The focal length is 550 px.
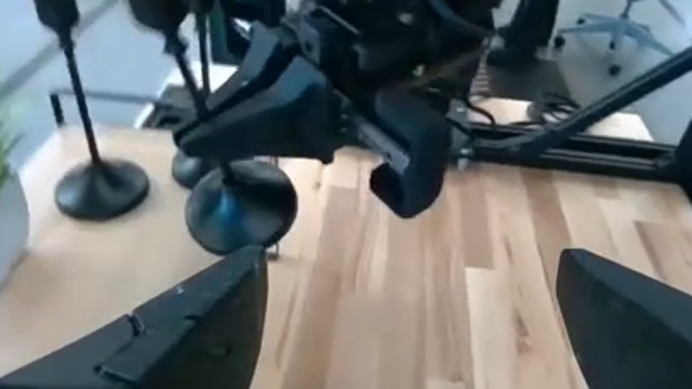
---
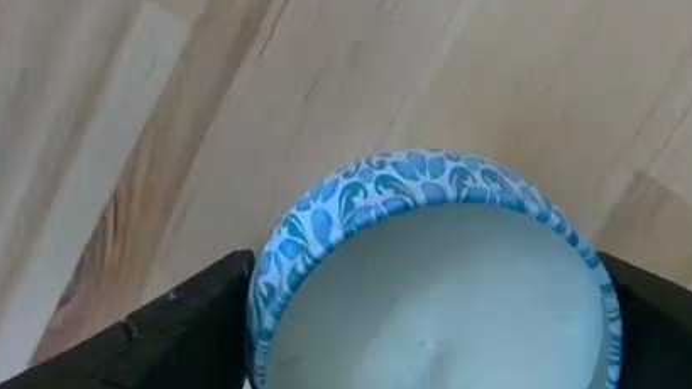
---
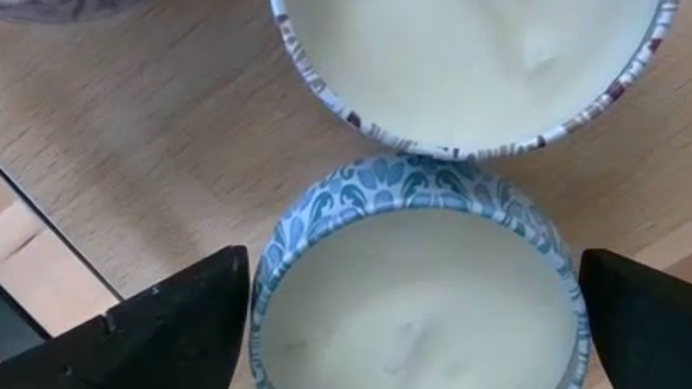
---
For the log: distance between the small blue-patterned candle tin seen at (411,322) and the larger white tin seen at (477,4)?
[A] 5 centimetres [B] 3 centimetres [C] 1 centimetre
[A] 5 centimetres
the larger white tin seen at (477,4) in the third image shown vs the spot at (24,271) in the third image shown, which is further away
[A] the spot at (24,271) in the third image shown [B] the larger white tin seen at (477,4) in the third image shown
[A] the spot at (24,271) in the third image shown
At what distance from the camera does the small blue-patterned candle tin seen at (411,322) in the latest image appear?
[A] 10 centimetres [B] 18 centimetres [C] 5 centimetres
[A] 10 centimetres
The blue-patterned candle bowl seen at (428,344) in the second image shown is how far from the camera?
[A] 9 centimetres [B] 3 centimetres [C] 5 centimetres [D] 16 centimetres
[A] 9 centimetres
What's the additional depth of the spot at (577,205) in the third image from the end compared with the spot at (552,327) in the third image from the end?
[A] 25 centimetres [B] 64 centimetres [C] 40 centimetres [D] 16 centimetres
[D] 16 centimetres
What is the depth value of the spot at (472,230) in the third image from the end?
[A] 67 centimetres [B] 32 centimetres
[A] 67 centimetres
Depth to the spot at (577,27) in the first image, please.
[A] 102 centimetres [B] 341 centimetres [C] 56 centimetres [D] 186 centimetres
[B] 341 centimetres
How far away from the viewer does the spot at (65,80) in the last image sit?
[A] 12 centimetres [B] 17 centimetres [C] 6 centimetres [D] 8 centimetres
[A] 12 centimetres
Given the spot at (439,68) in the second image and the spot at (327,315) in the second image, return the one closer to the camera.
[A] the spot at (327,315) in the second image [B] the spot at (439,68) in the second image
[A] the spot at (327,315) in the second image
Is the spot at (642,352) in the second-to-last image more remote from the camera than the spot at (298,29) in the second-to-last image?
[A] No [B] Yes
[A] No
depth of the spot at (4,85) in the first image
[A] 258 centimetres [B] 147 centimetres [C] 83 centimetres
[A] 258 centimetres
